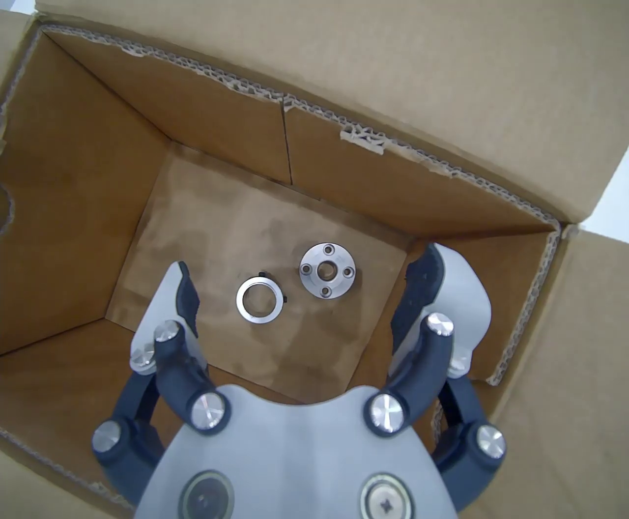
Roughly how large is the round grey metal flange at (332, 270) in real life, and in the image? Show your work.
Actual size: about 5.7 cm
Edge pixels: (299, 270), (355, 270)
Size in the image = 355 - 299 = 56 px
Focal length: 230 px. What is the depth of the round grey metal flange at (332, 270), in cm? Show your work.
Depth = focal length * actual size / size in the image = 230 * 5.7 / 56 = 23.4 cm
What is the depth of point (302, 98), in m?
0.100
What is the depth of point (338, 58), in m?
0.091
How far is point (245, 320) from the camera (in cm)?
25.7
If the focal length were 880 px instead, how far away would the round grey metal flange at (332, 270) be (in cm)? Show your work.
Depth = focal length * actual size / size in the image = 880 * 5.7 / 56 = 89.6 cm
